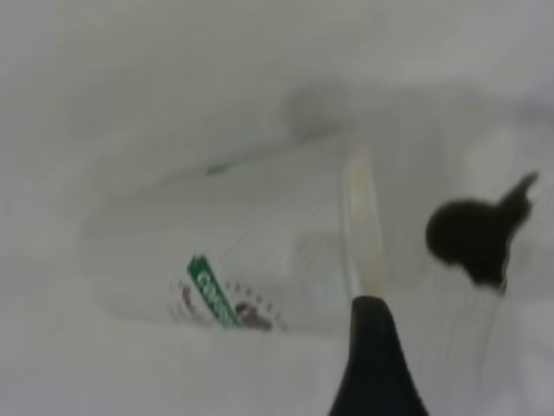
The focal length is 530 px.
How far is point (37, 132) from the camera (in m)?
0.30
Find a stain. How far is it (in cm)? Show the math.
Position in the image: (471, 234)
Endpoints: (440, 207), (515, 232)
Size in the image = √((515 - 440)² + (232 - 207)²) = 79 px
Physical size ≈ 3.8 cm
Distance = focal length · physical size / size in the image = 530 · 3.8 / 79 = 25.5 cm
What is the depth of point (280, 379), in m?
0.29
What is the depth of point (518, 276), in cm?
26.6
